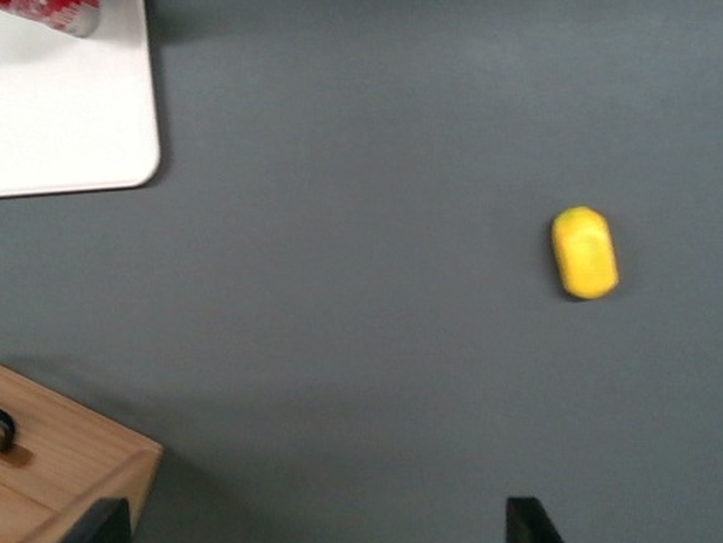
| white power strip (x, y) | can't see any white power strip |
